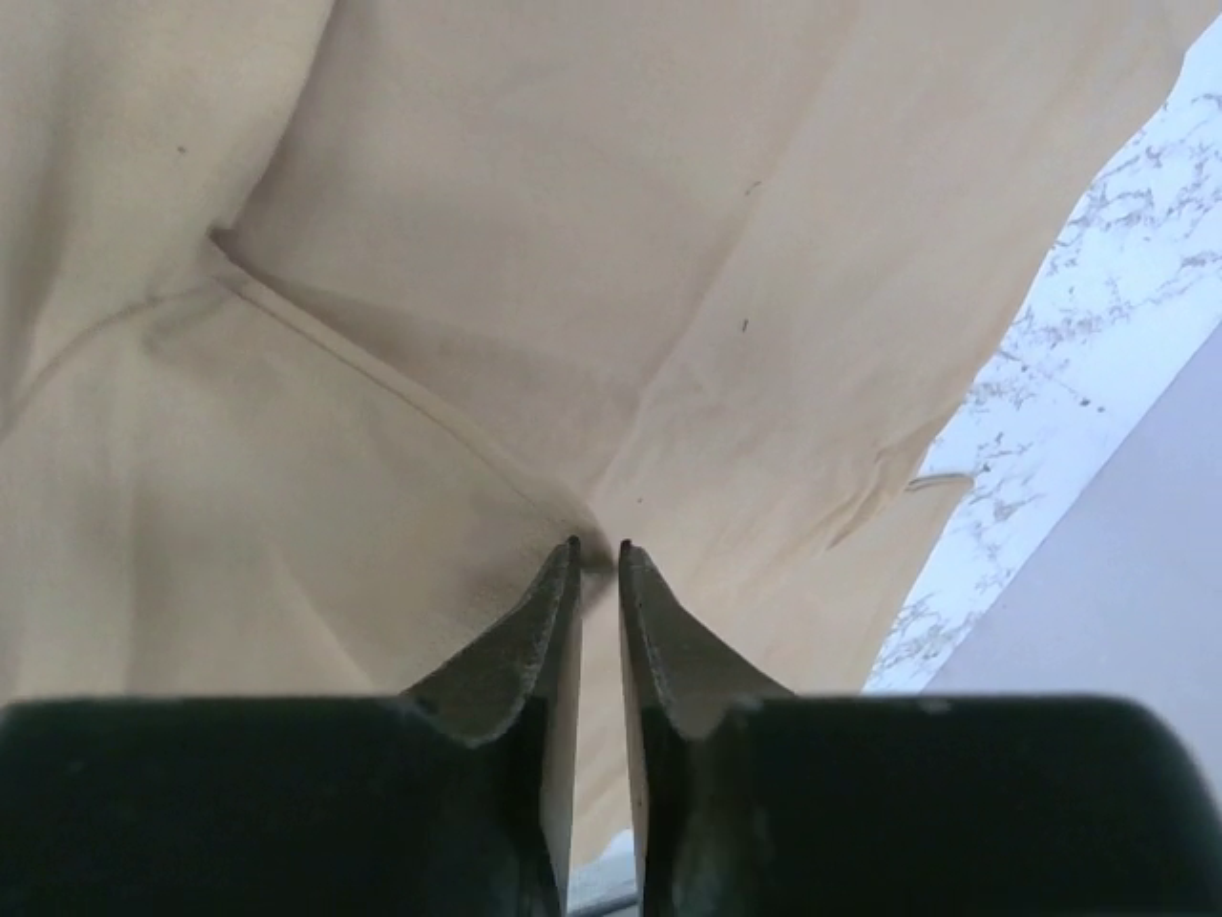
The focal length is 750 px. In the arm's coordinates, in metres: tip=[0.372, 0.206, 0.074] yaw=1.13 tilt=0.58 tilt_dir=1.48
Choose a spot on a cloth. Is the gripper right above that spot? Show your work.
Cloth: at (659, 276)
Going straight down, the gripper lands at: (476, 419)
Gap right in the picture ≈ 0.054 m
Gap up in the picture ≈ 0.026 m
Picture right, in the arm's axes = (cos(yaw), sin(yaw)) = (cos(1.13), sin(1.13)) = (0.427, 0.904)
Picture up, in the arm's axes = (-sin(yaw), cos(yaw)) = (-0.904, 0.427)
Move = gap right * picture right + gap up * picture up = 0.054 * (0.427, 0.904) + 0.026 * (-0.904, 0.427) = (0.000, 0.060) m
Target = tip + move = (0.372, 0.206) + (0.000, 0.060) = (0.372, 0.266) m
Length of the move = sqrt(0.000^2 + 0.060^2) = 0.060 m
Lined up (within 0.02 m)? 0.060 >= 0.02, so no
